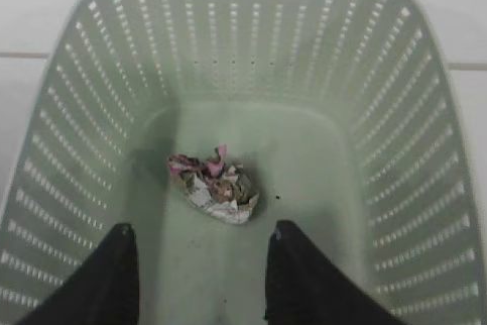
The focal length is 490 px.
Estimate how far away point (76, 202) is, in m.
0.222
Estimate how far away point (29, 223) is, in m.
0.183
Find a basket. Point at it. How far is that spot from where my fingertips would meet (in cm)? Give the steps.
Where the fingertips would meet: at (199, 235), depth: about 12.1 cm
Basket: at (320, 85), depth: about 26.4 cm
Forward = object depth - fingertip depth = 26.4 - 12.1 = 14.3 cm
Right of the fingertips: about 6.3 cm
Down from the fingertips: about -5.0 cm
Straight-line distance = sqrt(forward^2 + right^2 + down^2) = sqrt(14.3^2 + 6.3^2 + (-5.0)^2) = 16.4 cm
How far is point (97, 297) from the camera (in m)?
0.083
